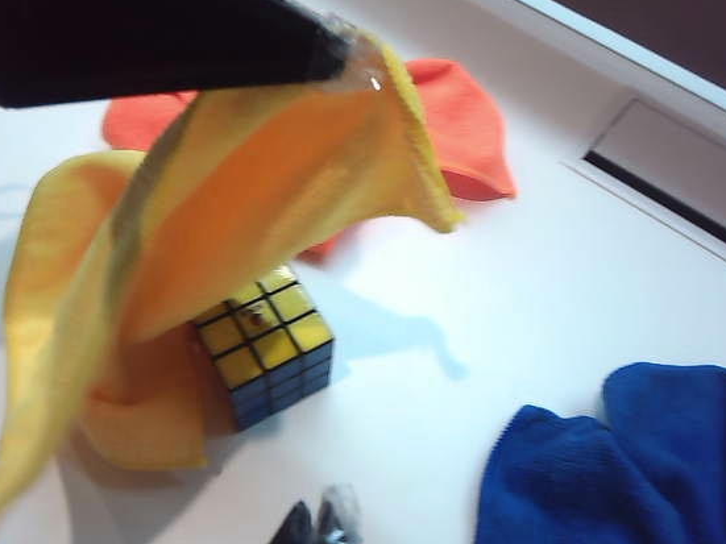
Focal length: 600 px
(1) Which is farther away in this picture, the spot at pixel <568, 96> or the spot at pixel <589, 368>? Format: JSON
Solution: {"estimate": "spot at pixel <568, 96>"}
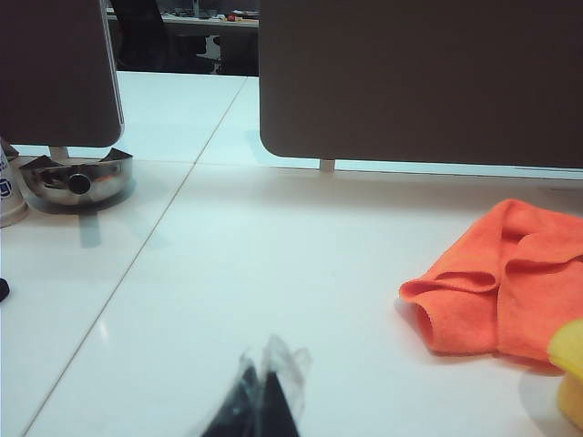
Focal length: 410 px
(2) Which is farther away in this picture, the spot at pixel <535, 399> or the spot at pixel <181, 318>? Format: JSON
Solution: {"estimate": "spot at pixel <181, 318>"}
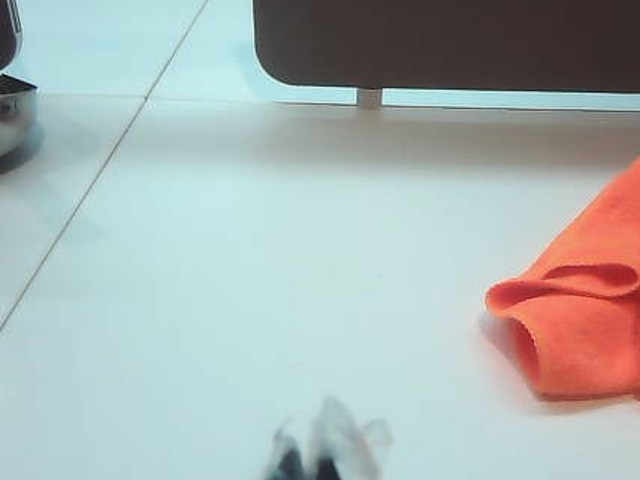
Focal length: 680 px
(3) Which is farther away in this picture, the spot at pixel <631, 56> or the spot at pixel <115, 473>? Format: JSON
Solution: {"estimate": "spot at pixel <631, 56>"}
